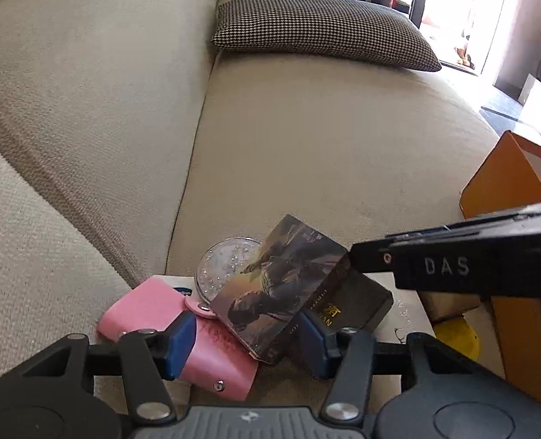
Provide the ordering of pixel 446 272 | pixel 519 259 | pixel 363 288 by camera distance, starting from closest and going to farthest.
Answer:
pixel 519 259 → pixel 446 272 → pixel 363 288

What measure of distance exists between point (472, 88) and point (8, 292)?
2.75m

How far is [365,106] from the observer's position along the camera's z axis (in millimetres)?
485

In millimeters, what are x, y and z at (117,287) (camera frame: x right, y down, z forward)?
(-113, 49, 217)

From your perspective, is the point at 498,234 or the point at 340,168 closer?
the point at 498,234

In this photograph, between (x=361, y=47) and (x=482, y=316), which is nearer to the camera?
(x=482, y=316)

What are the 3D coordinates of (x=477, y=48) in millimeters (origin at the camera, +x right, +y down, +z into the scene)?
(1993, -1666, 2291)

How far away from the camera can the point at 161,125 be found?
33.2 cm

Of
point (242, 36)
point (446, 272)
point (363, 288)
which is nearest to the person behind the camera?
point (446, 272)

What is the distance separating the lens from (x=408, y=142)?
42.7cm

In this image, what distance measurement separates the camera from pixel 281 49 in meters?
0.61

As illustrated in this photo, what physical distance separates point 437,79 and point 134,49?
2.314ft

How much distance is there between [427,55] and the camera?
0.60 metres

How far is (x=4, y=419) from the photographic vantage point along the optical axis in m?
0.04

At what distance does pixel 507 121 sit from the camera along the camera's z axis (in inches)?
67.83

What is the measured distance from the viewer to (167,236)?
1.034ft

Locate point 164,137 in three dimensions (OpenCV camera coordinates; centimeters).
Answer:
(-11.5, -9.2, 33.3)

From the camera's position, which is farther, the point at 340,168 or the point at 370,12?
the point at 370,12

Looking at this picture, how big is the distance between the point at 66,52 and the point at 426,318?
347 mm

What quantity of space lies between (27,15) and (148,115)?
166 mm

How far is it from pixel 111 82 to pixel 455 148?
18.57 inches

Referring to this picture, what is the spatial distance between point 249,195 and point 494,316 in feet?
0.97

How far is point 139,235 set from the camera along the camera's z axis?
261 mm
